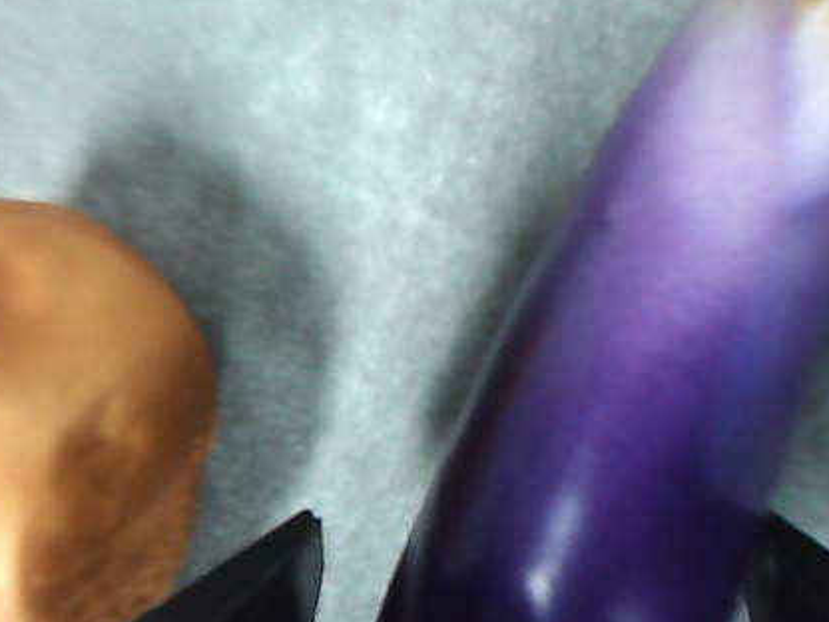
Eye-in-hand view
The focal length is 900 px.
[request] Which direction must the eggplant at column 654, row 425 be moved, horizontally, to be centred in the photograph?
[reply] left
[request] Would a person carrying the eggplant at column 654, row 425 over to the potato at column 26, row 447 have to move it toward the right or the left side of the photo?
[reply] left
